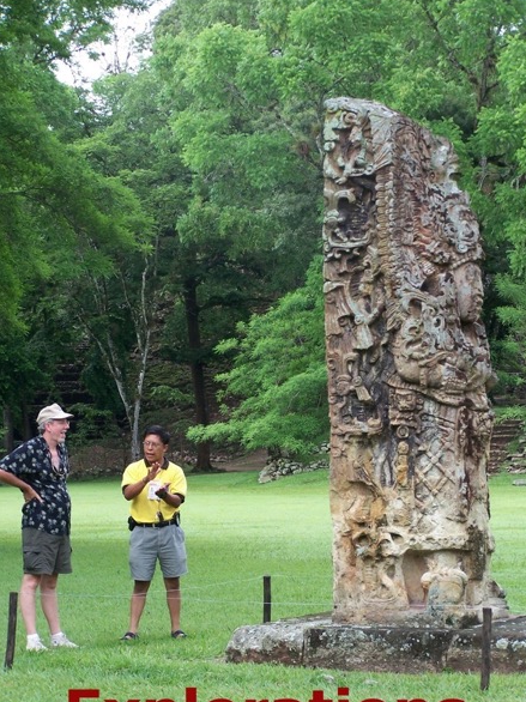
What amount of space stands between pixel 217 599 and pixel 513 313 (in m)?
26.7

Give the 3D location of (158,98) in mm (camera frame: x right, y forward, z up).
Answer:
(-3712, 48729, 8981)

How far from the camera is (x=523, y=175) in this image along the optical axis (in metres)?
37.6

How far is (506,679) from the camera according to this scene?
8.66 m

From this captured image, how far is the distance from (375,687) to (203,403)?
40.6m

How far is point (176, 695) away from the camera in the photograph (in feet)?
27.9

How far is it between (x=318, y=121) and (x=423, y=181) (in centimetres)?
2988

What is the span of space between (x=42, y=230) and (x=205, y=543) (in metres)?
5.64

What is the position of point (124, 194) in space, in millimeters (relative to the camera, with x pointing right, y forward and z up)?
(-2165, 21304, 2435)

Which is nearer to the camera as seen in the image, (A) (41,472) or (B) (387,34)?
(A) (41,472)

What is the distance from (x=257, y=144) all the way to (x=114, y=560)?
2341 cm

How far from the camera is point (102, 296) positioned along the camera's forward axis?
161ft

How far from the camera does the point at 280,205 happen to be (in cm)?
4213

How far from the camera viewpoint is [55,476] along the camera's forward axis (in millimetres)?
10716

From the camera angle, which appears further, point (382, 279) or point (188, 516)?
point (188, 516)

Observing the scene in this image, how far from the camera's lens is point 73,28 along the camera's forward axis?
21872 millimetres

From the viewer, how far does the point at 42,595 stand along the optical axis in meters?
10.6

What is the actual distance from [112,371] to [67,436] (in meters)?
4.46

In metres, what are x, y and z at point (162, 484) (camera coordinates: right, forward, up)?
(-0.82, 11.09, -1.08)

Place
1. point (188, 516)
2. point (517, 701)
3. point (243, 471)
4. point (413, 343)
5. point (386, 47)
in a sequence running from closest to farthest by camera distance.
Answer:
point (517, 701) < point (413, 343) < point (188, 516) < point (386, 47) < point (243, 471)

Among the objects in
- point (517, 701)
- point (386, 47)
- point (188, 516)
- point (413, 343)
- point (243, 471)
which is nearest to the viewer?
point (517, 701)

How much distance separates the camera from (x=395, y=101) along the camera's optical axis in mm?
35758
